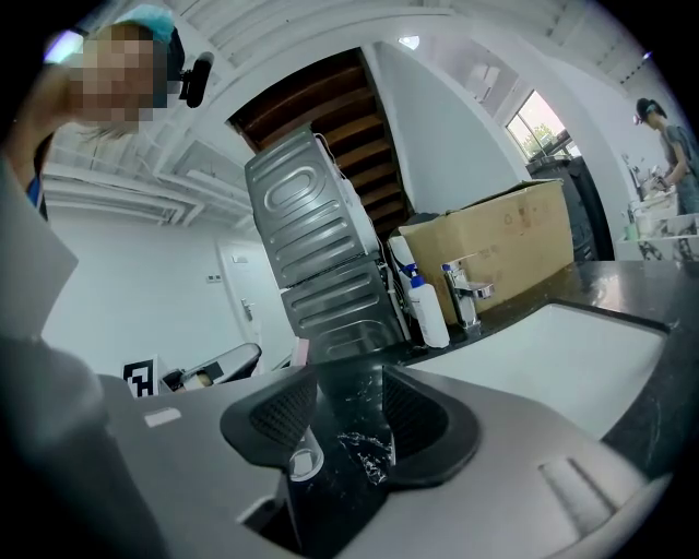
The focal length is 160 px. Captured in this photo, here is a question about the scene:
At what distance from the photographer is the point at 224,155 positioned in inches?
44.57

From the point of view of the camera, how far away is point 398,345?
43.2cm

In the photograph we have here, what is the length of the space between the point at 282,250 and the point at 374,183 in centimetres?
159.1

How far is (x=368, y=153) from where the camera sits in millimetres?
1461

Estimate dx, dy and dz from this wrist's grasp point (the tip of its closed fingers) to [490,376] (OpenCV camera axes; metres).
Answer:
(0.262, 0.113, 0.114)

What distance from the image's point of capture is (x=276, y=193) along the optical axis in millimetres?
761

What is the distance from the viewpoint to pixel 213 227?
1982mm

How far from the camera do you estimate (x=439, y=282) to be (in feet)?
1.820

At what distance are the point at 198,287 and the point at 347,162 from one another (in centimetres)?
222.8

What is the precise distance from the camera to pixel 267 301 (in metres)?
2.612

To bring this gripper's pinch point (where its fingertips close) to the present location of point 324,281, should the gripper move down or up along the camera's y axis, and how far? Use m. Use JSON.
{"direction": "up", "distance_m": 0.066}

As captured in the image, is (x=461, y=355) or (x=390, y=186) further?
(x=390, y=186)

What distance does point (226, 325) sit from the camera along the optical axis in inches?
69.86

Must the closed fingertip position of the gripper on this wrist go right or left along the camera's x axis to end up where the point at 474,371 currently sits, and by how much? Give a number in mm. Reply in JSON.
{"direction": "right", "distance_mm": 244}

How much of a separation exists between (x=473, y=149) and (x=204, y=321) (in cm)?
277.6

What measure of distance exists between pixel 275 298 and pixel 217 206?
174.9cm

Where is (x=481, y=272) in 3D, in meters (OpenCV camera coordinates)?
(0.357, -0.032, 0.379)

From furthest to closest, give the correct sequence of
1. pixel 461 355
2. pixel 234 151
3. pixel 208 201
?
pixel 208 201 > pixel 234 151 > pixel 461 355

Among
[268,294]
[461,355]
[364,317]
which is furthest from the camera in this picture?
[268,294]

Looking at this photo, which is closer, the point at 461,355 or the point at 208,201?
the point at 461,355

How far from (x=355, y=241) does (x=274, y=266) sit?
42.9 centimetres

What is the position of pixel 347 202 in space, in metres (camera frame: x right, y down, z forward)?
(-0.007, -0.383, 0.730)

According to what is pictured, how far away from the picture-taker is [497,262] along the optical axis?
36.1 cm

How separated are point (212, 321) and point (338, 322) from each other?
1.815 m

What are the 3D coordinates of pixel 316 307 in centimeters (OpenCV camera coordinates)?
(-15.5, 11.0, 76.0)

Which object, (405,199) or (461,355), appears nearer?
(461,355)

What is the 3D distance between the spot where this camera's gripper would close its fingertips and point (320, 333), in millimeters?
698
